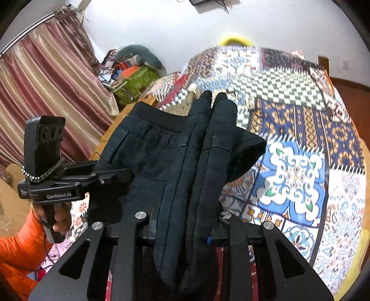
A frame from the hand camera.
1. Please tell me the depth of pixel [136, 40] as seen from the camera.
It's 1292 millimeters away.
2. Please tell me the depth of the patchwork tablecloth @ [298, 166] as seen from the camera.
It's 173 millimeters away.
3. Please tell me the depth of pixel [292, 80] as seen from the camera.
It's 281 millimeters away.
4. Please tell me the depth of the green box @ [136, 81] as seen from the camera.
It's 1411 millimeters away.
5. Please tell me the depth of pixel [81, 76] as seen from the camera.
It's 1297 millimeters away.
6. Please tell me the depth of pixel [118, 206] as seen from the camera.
It's 170 millimeters away.
